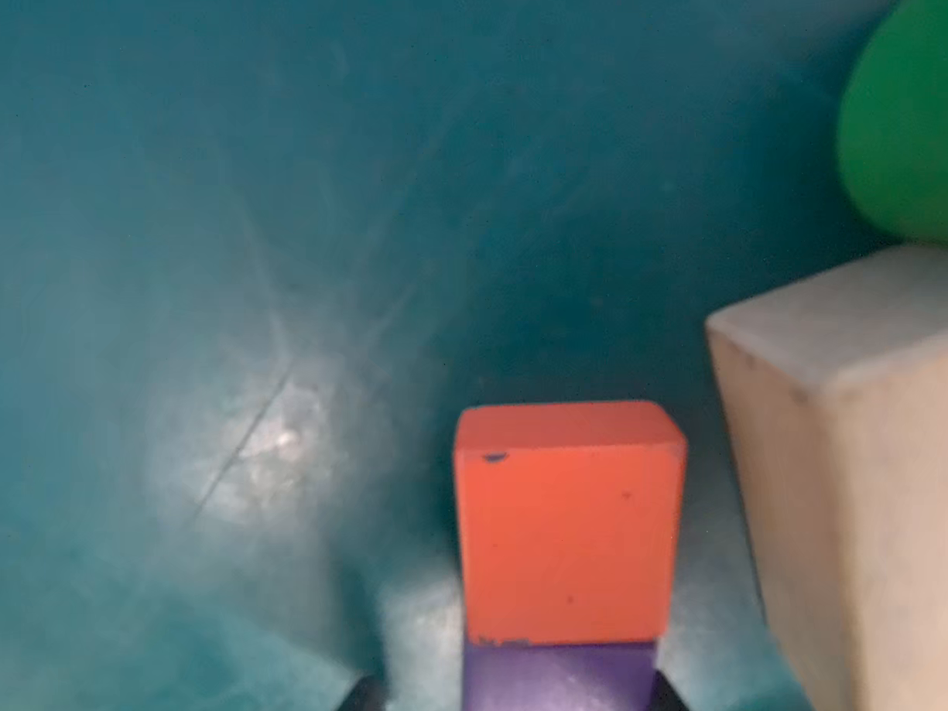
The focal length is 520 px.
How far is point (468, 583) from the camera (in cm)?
7.2
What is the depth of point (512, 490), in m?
0.07
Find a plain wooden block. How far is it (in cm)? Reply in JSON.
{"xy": [931, 382], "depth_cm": 4.8}
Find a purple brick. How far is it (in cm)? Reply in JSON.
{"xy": [554, 702], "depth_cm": 7.8}
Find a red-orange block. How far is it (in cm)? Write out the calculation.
Location: (565, 473)
Edges: (459, 527), (678, 519)
Span in the image = sqrt((678 - 459)^2 + (527 - 519)^2) = 219 px
Actual span ≈ 2.9 cm
Distance = focal length * actual span / span in the image = 520 * 2.9 / 219 = 6.9 cm
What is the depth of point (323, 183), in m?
0.07
